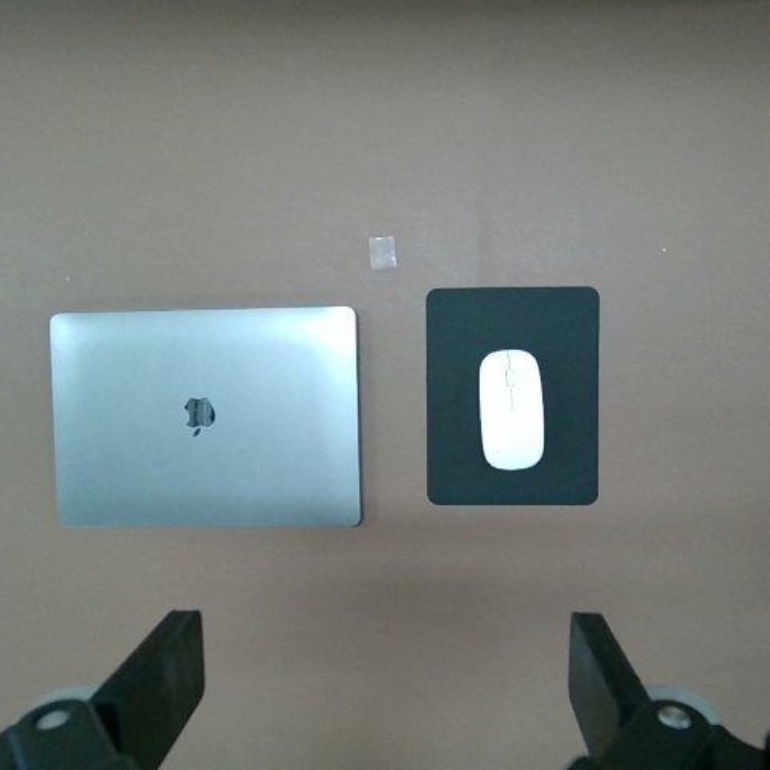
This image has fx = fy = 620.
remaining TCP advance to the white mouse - 16.8 inches.
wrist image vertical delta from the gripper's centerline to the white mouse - 1.7 inches up.
